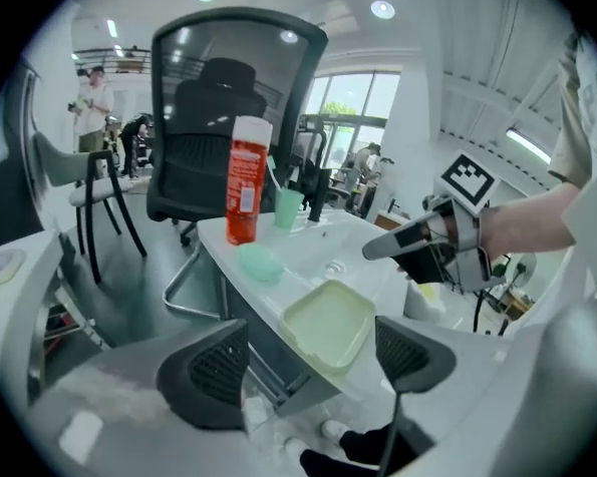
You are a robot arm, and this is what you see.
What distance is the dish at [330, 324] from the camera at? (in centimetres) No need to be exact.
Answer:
16 centimeters.
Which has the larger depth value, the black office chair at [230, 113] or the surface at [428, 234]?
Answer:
The black office chair at [230, 113].
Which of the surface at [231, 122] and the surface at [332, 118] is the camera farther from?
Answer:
The surface at [332, 118].
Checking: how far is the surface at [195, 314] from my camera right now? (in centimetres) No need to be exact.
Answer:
53 centimeters.
